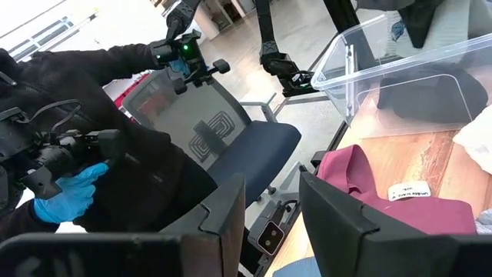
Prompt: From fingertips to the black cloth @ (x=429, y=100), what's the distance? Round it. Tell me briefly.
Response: Close to 36 cm.

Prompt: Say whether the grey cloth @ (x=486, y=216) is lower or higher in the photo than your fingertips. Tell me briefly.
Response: The grey cloth @ (x=486, y=216) is lower in the photo.

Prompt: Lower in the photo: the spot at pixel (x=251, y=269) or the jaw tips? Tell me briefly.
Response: In the photo, the spot at pixel (x=251, y=269) appears lower than the jaw tips.

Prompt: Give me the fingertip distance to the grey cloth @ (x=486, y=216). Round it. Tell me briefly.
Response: The fingertips are 30 cm from the grey cloth @ (x=486, y=216).

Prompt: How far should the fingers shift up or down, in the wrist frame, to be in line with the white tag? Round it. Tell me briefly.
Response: Offset is 13 cm down.

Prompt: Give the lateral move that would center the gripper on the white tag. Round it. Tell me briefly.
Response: Roughly 22 cm to the right.

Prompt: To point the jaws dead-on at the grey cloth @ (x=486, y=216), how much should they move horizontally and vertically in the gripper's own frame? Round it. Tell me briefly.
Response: Shift 25 cm to the right and 11 cm down.

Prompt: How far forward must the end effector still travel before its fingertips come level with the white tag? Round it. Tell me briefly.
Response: Roughly 20 cm ahead of the tips.

